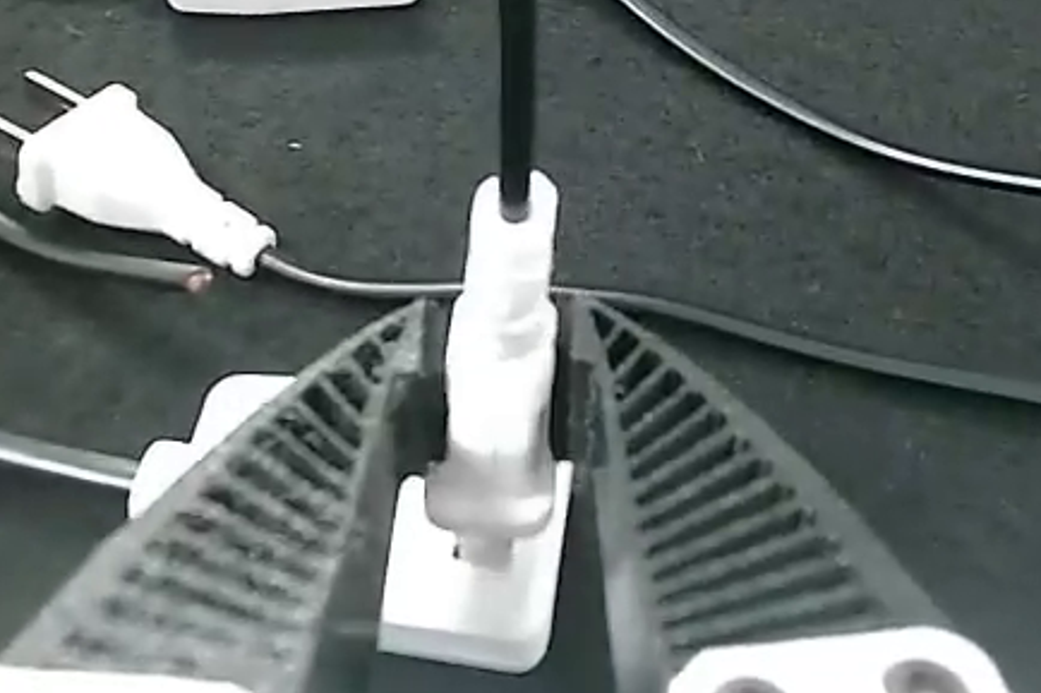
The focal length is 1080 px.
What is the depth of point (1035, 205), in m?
0.18
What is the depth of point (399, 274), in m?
0.17
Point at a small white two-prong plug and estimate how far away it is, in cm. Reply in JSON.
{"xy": [104, 164], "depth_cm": 16.5}
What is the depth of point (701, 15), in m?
0.21
